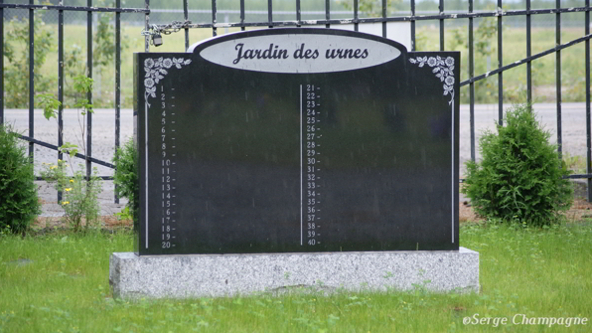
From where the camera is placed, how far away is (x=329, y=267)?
35.9 ft

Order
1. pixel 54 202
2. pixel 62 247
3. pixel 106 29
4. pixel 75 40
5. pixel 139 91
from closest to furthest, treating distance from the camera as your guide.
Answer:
1. pixel 139 91
2. pixel 62 247
3. pixel 54 202
4. pixel 106 29
5. pixel 75 40

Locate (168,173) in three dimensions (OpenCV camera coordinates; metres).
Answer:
(-0.98, 0.05, 10.57)

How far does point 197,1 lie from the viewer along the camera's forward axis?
54094 millimetres

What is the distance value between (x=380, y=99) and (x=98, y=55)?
93.1ft

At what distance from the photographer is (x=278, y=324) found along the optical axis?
29.7 feet

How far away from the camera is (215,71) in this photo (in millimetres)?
10711

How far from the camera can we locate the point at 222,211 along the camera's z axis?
1080cm

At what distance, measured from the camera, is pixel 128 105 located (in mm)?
40375

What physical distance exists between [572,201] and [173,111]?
24.6 ft

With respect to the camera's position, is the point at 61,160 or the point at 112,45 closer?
the point at 61,160

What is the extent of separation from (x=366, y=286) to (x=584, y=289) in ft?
5.78

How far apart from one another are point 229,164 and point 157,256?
0.95m

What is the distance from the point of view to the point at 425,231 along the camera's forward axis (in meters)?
11.3

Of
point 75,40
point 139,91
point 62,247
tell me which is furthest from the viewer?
point 75,40

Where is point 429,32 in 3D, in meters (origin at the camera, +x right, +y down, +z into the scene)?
(5.67, -5.69, 58.16)

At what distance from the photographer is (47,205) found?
18859mm

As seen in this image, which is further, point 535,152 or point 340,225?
point 535,152

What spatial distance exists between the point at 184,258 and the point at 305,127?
1.46 meters

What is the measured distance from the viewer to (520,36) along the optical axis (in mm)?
57094

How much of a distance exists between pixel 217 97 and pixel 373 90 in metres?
1.31

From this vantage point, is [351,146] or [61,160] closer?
[351,146]

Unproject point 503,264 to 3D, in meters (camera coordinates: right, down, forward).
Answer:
(1.93, 0.92, 12.77)
